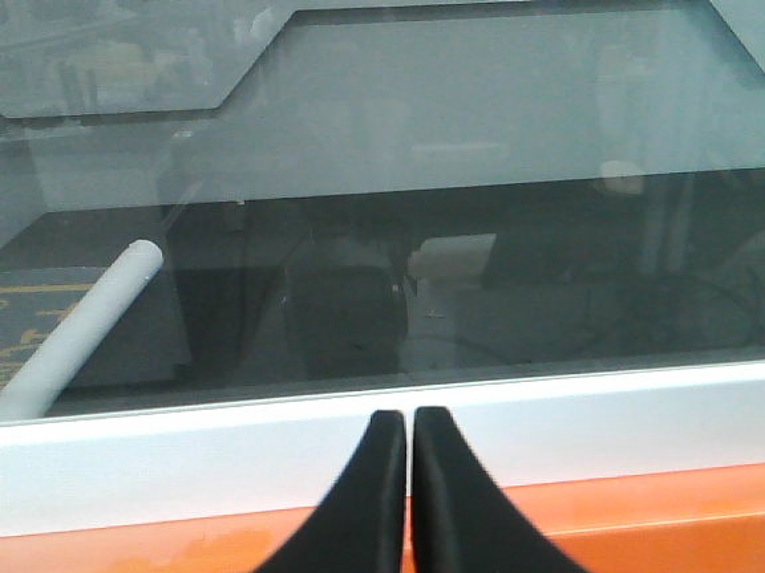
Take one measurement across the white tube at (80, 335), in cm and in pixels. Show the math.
Real size ≈ 3.4 cm
Edge pixels: (62, 319), (95, 348)
Size in pixels = √((95 - 62)² + (348 - 319)²) = 44 px
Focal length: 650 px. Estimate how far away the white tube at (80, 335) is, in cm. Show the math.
Depth = focal length · real size / size in pixels = 650 · 3.4 / 44 = 50.2 cm
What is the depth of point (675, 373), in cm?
20.8
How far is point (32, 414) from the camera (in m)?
0.427
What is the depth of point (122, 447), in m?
0.194
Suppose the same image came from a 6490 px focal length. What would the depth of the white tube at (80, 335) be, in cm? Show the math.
Depth = focal length · real size / size in pixels = 6490 · 3.4 / 44 = 501.5 cm
